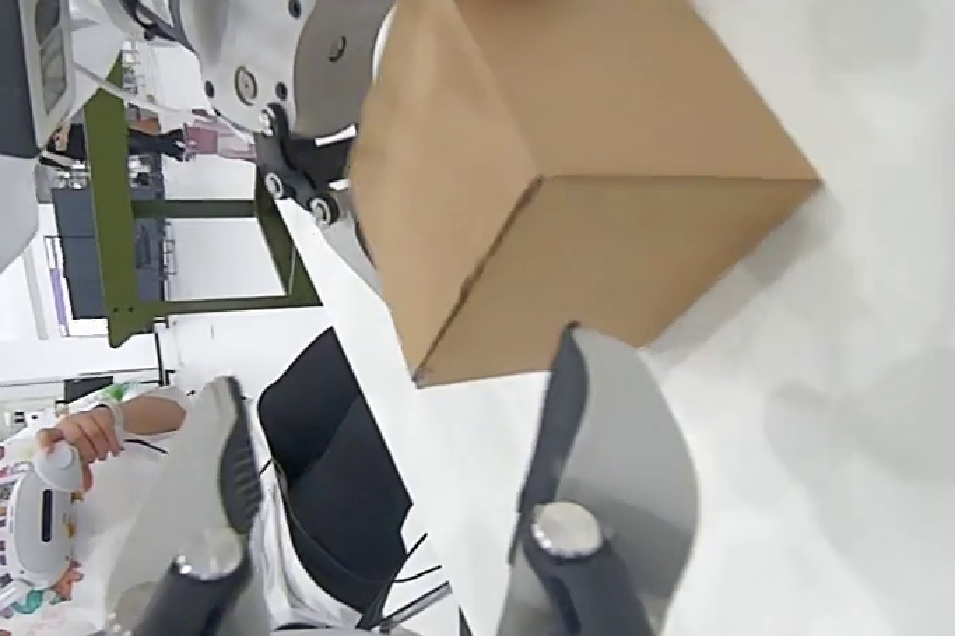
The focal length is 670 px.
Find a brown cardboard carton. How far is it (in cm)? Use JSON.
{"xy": [566, 148], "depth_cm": 13.1}
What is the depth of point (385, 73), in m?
0.181
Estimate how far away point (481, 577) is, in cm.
36.6
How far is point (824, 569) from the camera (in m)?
0.166
